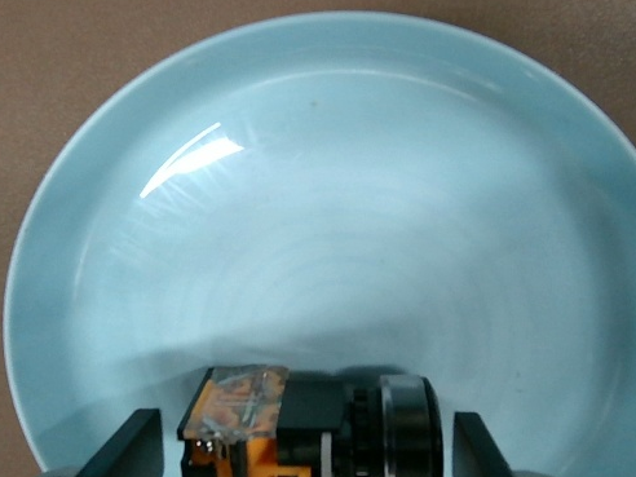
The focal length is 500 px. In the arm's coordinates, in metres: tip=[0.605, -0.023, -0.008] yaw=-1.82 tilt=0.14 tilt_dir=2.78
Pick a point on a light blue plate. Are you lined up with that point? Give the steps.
Light blue plate: pixel (318, 191)
Spot straight below the gripper: (307, 439)
Error right in the image ≈ 0.006 m
Error up in the image ≈ 0.082 m
Image right, in the arm's axes = (cos(yaw), sin(yaw)) = (cos(-1.82), sin(-1.82)) = (-0.247, -0.969)
Image up, in the arm's axes = (-sin(yaw), cos(yaw)) = (0.969, -0.247)
Move = error right × image right + error up × image up = 0.006 × (-0.247, -0.969) + 0.082 × (0.969, -0.247) = (0.078, -0.026) m
Goal = tip + move = (0.605, -0.023) + (0.078, -0.026) = (0.683, -0.049) m
Distance to move = √(0.078² + (-0.026)²) = 0.082 m
Lined up (within 0.02 m)? 0.082 ≥ 0.02, so no
